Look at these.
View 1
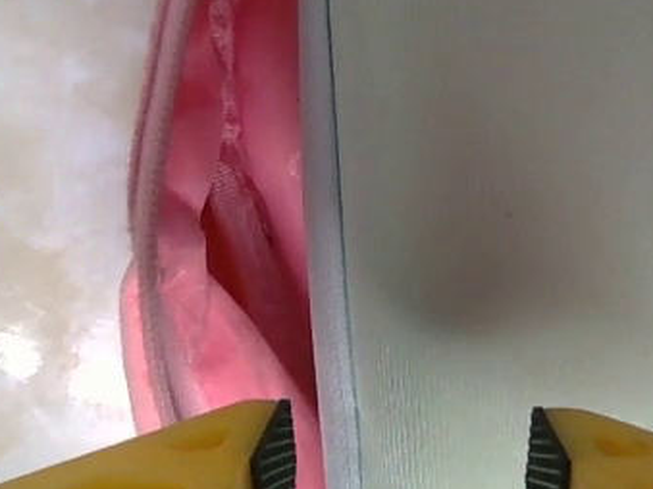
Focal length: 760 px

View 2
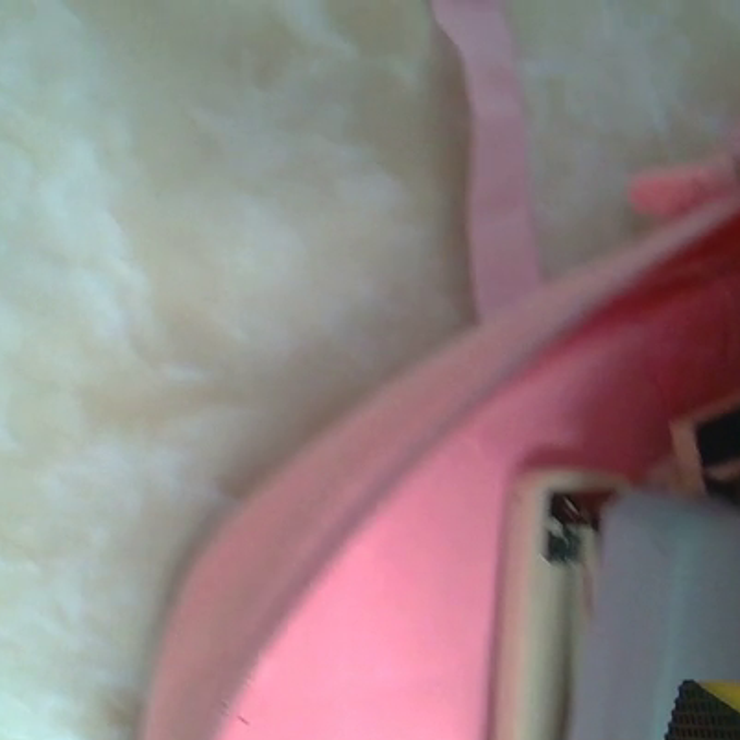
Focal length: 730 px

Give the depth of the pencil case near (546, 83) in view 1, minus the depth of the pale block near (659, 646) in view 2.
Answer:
-4.5 centimetres
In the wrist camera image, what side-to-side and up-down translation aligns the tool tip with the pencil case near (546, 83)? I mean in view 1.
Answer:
2.0 centimetres right, then 3.2 centimetres up
